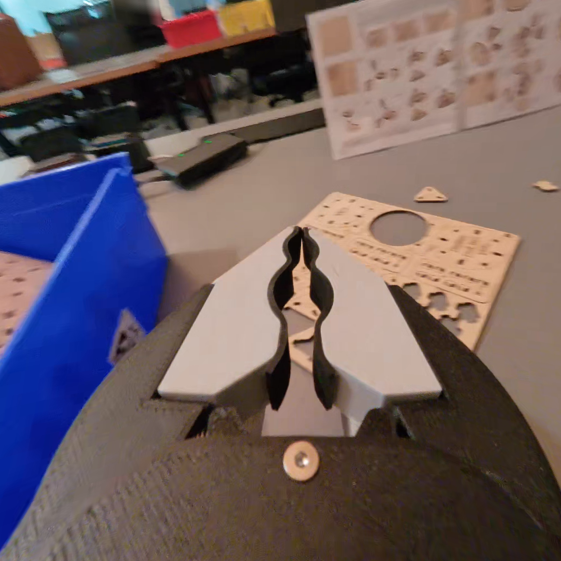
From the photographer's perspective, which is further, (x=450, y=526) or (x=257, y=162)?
(x=257, y=162)

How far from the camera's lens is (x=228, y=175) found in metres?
0.427

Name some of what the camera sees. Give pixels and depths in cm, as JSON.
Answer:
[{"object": "black box", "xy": [208, 156], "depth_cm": 42.5}, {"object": "folded instruction leaflet", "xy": [452, 54], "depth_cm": 33.4}]

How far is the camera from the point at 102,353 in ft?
0.585

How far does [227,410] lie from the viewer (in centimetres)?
6.5

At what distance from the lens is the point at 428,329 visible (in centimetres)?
7.8

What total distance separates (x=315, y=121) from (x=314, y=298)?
0.497m

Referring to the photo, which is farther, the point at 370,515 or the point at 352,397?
the point at 352,397

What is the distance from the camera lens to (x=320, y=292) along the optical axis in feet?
0.345

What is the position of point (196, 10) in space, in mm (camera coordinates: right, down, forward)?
(-1079, -3551, 3755)

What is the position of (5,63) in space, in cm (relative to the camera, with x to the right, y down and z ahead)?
(-136.9, -110.0, 155.0)

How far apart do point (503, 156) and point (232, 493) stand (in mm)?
407

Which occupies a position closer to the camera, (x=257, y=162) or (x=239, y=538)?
(x=239, y=538)

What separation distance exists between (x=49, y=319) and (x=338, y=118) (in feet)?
1.221

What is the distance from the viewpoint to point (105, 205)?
0.206 metres

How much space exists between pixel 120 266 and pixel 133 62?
1.729 m

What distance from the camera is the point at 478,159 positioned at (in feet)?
1.038

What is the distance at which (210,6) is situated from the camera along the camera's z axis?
5.506ft
